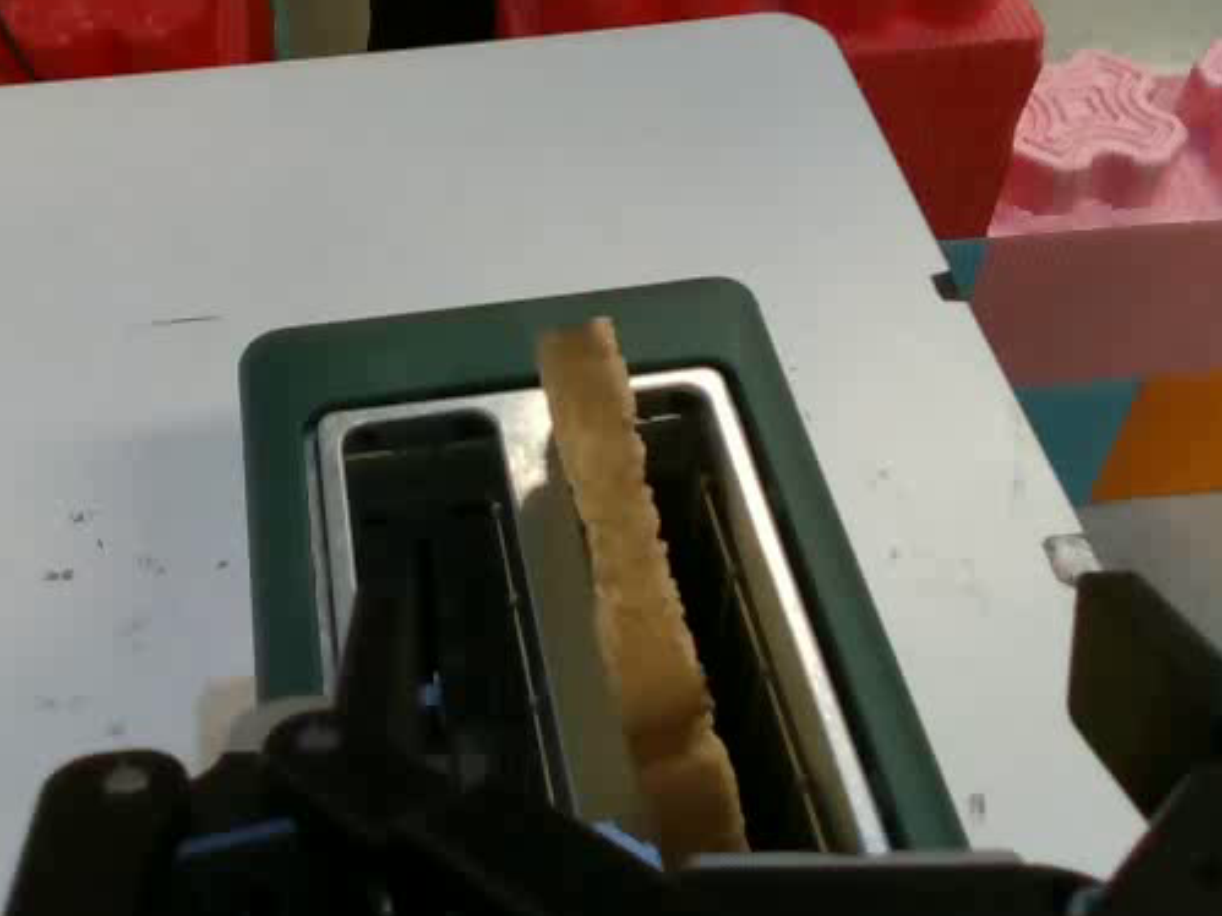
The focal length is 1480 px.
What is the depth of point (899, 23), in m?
0.856
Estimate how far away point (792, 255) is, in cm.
59.9
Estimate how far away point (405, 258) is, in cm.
60.8
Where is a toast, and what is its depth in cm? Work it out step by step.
Location: (625, 559)
Edge pixels: (594, 604), (674, 583)
Apparent span = √((674 - 594)² + (604 - 583)²) = 83 px
True span ≈ 1.4 cm
Distance from the camera = focal length · true span / apparent span = 1480 · 1.4 / 83 = 25.0 cm
